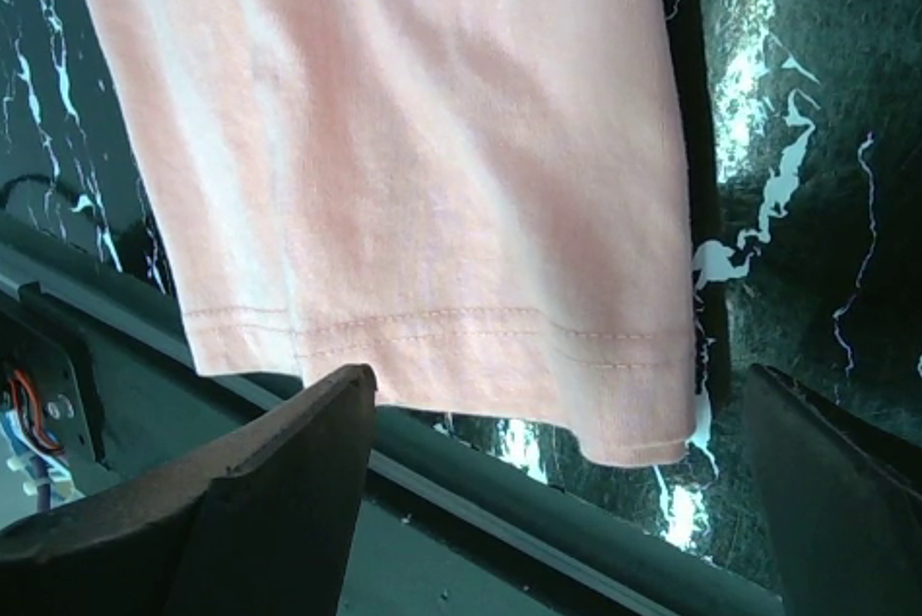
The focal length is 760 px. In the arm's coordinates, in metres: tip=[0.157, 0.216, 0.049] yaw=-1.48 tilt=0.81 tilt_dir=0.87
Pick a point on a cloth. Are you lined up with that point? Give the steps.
Cloth: at (383, 24)
Spot straight below the gripper: (606, 354)
Error right in the picture ≈ -0.069 m
Error up in the picture ≈ 0.068 m
Picture right, in the arm's axes = (cos(yaw), sin(yaw)) = (cos(-1.48), sin(-1.48)) = (0.091, -0.996)
Picture up, in the arm's axes = (-sin(yaw), cos(yaw)) = (0.996, 0.091)
Move = error right × picture right + error up × picture up = -0.069 × (0.091, -0.996) + 0.068 × (0.996, 0.091) = (0.061, 0.075) m
Goal = tip + move = (0.157, 0.216) + (0.061, 0.075) = (0.218, 0.291) m
Length of the move = √(0.061² + 0.075²) = 0.097 m
Lined up (within 0.02 m)? 0.097 ≥ 0.02, so no
